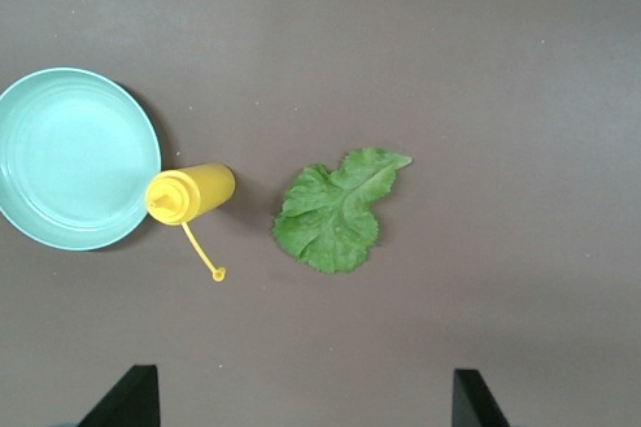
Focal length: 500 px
After going 80 cm forward, am I still short of the leaf?
no
Within 4 cm, is the end effector aimed at the leaf?
yes
